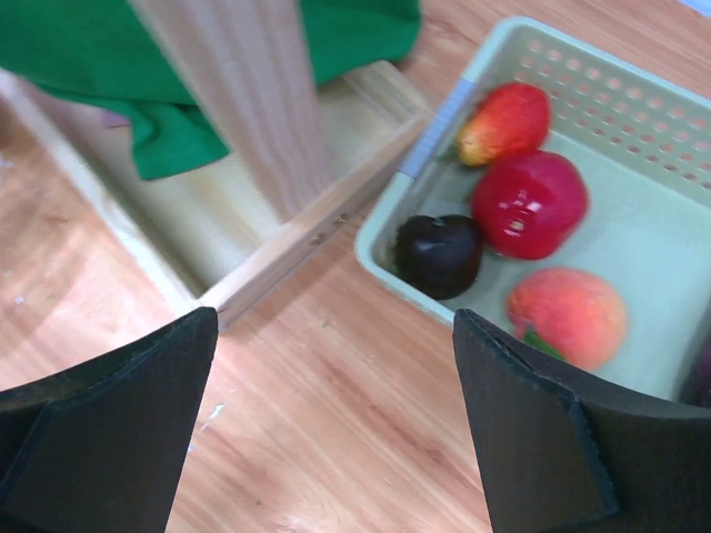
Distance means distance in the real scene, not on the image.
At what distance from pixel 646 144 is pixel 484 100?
0.418ft

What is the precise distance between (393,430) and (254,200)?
21.1cm

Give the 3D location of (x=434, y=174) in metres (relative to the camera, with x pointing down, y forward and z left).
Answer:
(-0.068, 0.331, -0.063)

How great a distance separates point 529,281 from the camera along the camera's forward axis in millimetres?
291

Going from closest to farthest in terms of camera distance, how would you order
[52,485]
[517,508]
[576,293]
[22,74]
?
[52,485], [517,508], [576,293], [22,74]

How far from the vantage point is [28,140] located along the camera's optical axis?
0.386 m

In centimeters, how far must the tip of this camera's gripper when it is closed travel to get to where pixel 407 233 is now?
16.2

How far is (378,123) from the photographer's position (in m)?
0.368

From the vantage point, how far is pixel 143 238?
11.93 inches

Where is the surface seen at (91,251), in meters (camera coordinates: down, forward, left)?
(-0.010, 0.359, 0.218)

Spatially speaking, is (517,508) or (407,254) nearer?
(517,508)

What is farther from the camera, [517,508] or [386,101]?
[386,101]

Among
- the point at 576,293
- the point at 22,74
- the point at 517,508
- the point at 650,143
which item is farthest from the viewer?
the point at 650,143

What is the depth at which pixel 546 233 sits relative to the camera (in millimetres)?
282

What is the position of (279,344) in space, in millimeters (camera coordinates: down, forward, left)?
(63, 335, 56)

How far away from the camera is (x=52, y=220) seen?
1.204ft

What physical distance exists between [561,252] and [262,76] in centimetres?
27.0

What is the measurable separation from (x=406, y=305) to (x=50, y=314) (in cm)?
28.8

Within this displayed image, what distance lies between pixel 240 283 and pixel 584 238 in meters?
0.267

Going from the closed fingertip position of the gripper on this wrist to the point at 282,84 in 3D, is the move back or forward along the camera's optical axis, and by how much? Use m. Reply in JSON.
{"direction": "forward", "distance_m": 0.035}

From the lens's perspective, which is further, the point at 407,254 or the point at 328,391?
the point at 328,391

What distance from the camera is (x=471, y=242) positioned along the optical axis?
0.292 meters

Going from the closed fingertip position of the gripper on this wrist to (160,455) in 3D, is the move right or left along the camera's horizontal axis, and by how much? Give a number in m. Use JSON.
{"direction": "left", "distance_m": 0.041}

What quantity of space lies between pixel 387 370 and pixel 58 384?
265 millimetres

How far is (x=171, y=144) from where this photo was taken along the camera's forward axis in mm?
357

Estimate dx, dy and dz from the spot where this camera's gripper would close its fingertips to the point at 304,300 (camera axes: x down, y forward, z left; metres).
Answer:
(0.009, 0.193, 0.031)

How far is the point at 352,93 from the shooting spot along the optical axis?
37.6 centimetres
